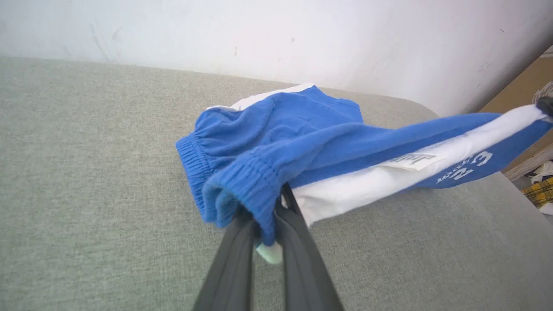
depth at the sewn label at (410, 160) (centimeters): 13.5
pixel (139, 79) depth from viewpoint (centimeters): 28.8
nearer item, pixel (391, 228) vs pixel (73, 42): pixel (391, 228)
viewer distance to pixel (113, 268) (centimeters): 14.0
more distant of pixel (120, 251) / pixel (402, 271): pixel (402, 271)
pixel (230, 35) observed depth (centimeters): 44.3
